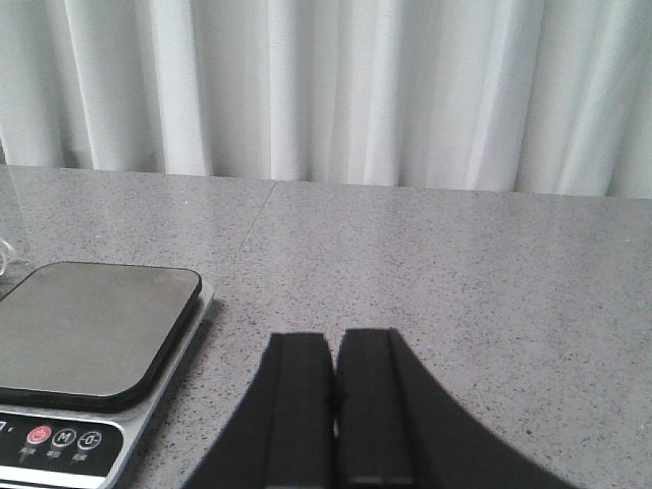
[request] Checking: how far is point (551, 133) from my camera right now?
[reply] About 26.0 in.
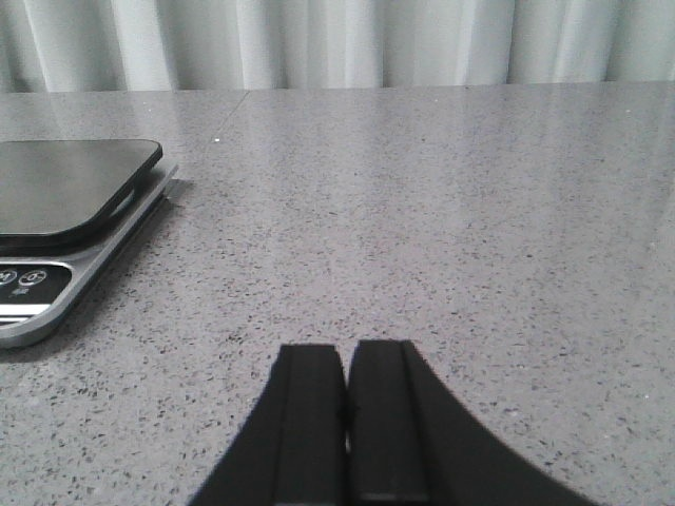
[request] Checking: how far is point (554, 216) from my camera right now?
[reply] About 13.2 in.
